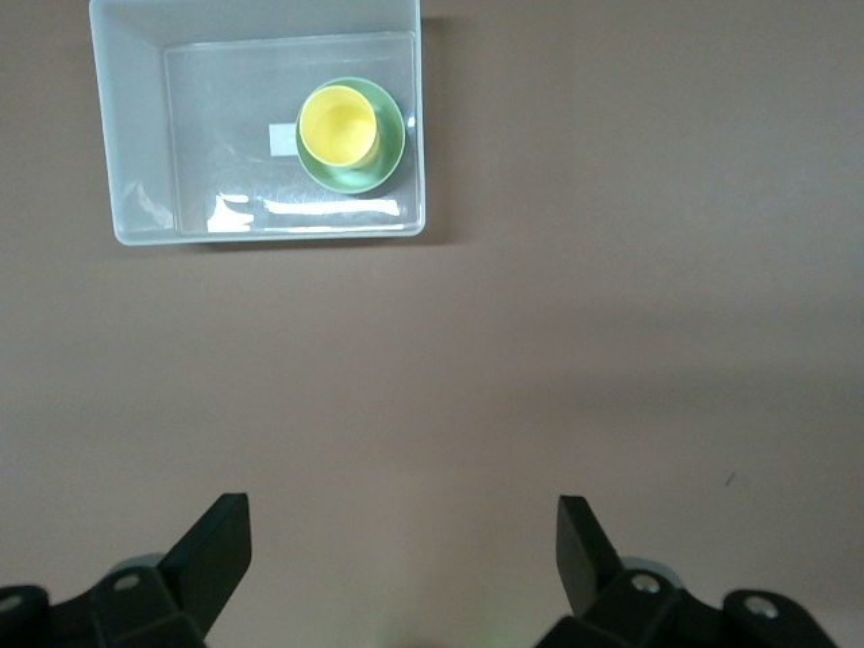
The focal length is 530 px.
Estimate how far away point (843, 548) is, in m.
0.636
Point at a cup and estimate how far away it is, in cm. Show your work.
Location: (338, 118)
Opposite edges: (338, 84), (338, 168)
Size in the image = 168 − 84 = 84 px
Actual size ≈ 8.0 cm
Depth = focal length × actual size / size in the image = 530 × 8.0 / 84 = 50.5 cm
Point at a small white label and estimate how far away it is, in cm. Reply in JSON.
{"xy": [284, 141], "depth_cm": 60.5}
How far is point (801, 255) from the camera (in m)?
0.590
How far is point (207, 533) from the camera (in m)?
0.125
